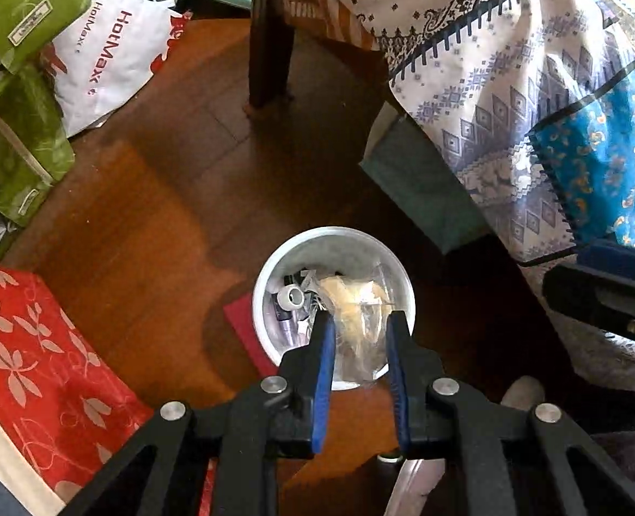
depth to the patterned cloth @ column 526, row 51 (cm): 17.3
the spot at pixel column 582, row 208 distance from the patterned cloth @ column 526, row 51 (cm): 14.1
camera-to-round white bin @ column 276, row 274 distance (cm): 39.6
